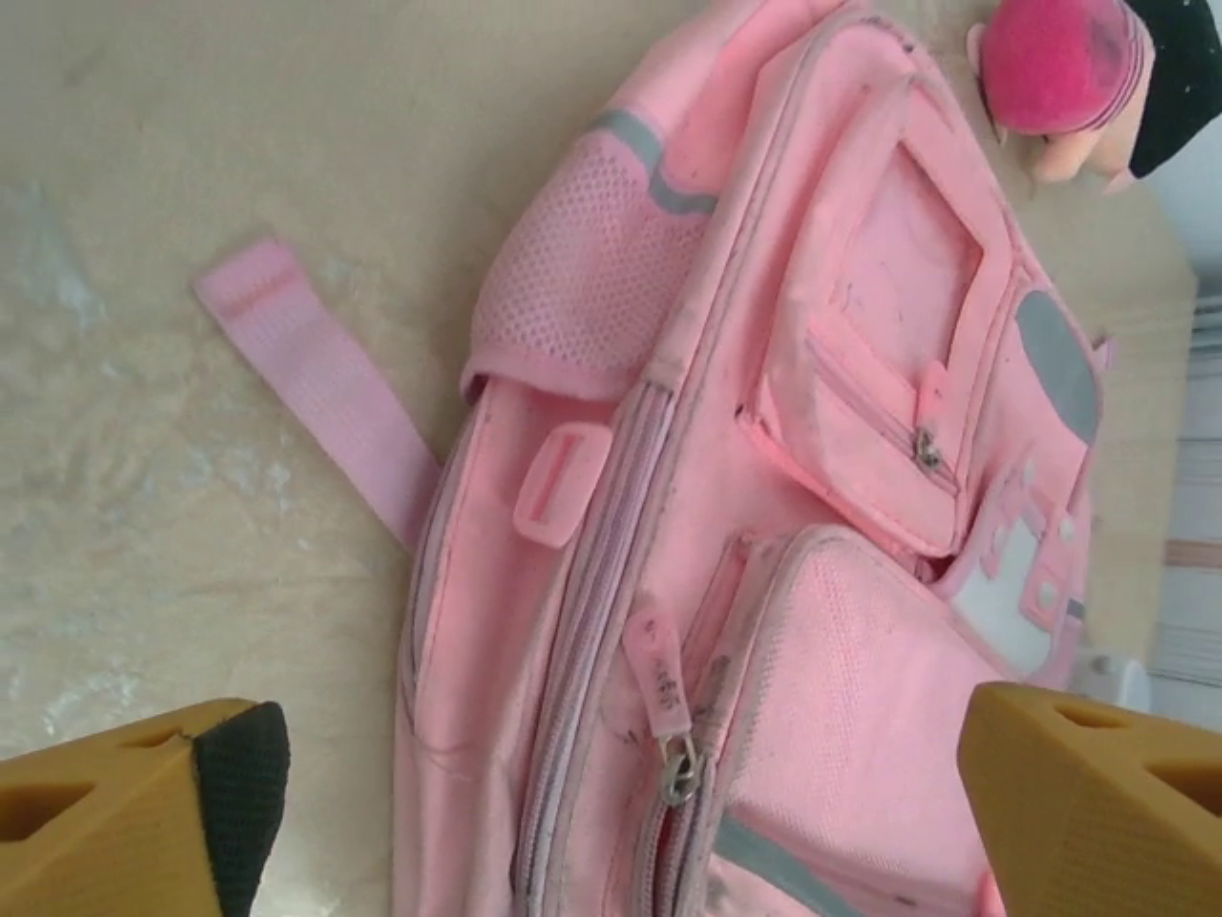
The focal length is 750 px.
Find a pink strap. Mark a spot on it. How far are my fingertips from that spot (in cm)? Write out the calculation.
Where the fingertips would meet: at (620, 736), depth ≈ 9.3 cm
Pink strap: at (264, 304), depth ≈ 20.2 cm
Ahead = object depth - fingertip depth = 20.2 - 9.3 = 10.9 cm
Right of the fingertips ≈ -9.4 cm
Down from the fingertips ≈ -7.6 cm
Total distance = √(ahead² + right² + down²) = √(10.9² + (-9.4)² + (-7.6)²) = 16.3 cm
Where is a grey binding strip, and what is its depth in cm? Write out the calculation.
Pixel: (617, 123)
Opposite edges: (604, 114), (699, 213)
Apparent size = √((699 - 604)² + (213 - 114)²) = 137 px
Real size ≈ 4.1 cm
Depth = focal length × real size / apparent size = 750 × 4.1 / 137 = 22.4 cm
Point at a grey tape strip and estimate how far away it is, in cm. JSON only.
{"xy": [1058, 358], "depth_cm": 34.4}
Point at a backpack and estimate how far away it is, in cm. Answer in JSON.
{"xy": [757, 505], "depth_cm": 21.6}
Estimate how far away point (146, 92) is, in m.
0.186
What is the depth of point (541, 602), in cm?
18.9
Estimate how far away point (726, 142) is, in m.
0.240
